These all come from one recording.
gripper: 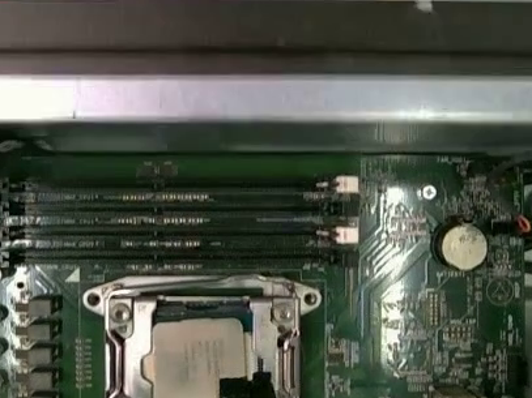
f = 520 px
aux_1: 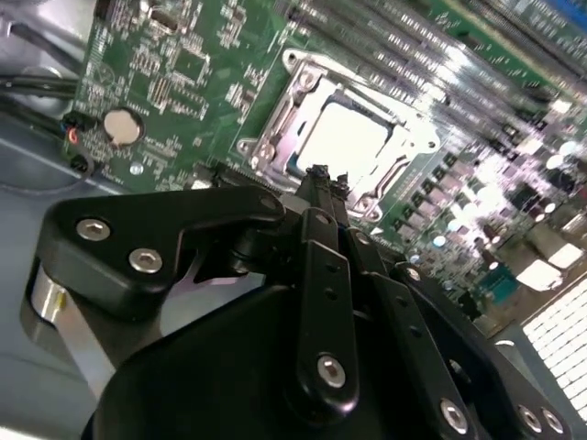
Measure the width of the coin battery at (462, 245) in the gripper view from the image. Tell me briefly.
Just about 23 mm.
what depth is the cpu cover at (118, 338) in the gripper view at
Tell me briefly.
Maybe 220 mm.
